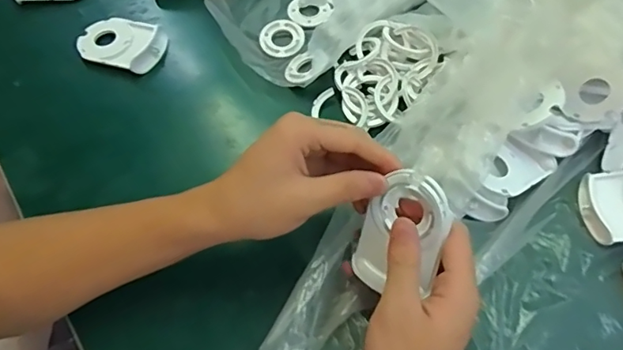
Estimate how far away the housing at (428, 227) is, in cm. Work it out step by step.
Endpoints: (415, 171), (377, 292)
Real size ≈ 8.4 cm
Size in the image = √((415 − 377)² + (292 − 171)²) = 127 px
Focal length ≈ 520 px
Depth = focal length × real size ÷ size in the image = 520 × 8.4 ÷ 127 = 34.4 cm
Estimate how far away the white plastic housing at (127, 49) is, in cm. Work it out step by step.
Endpoints: (78, 36), (162, 57)
Real size ≈ 8.5 cm
Size in the image = √((162 − 78)² + (57 − 36)²) = 87 px
Depth = focal length × real size ÷ size in the image = 520 × 8.5 ÷ 87 = 50.8 cm
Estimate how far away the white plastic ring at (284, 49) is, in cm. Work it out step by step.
Endpoints: (258, 38), (305, 38)
Real size ≈ 4.7 cm
Size in the image = 305 − 258 = 47 px
Depth = focal length × real size ÷ size in the image = 520 × 4.7 ÷ 47 = 52.0 cm
